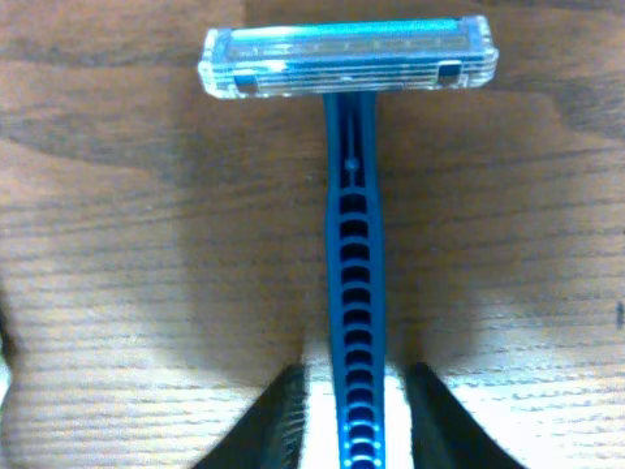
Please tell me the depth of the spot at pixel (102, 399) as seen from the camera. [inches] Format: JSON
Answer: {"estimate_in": 4.1}
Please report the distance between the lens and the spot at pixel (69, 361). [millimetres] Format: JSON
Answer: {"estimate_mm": 101}
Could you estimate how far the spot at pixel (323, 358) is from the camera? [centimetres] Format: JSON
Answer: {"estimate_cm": 9.4}
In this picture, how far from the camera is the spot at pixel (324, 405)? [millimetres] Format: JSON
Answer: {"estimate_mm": 98}
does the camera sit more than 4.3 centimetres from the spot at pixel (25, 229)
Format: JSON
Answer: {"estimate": true}
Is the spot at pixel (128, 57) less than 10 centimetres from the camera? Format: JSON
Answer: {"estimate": true}
